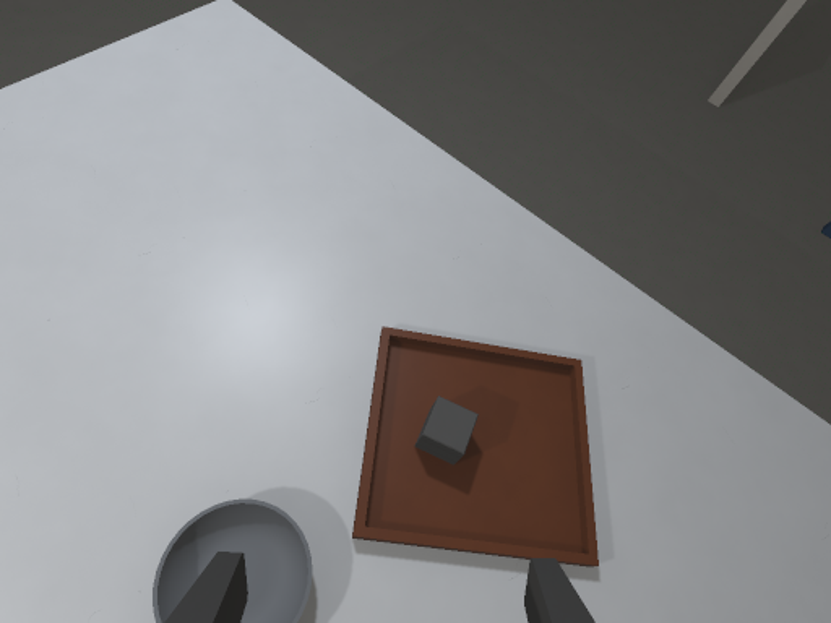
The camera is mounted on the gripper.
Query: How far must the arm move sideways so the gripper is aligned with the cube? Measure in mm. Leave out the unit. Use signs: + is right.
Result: 36
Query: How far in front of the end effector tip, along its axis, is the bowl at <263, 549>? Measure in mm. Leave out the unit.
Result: 208
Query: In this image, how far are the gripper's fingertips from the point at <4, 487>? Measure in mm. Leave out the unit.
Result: 398
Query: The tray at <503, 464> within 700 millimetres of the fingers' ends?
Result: Yes
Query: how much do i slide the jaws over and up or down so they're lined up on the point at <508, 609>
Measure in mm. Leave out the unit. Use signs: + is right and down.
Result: 83, 254
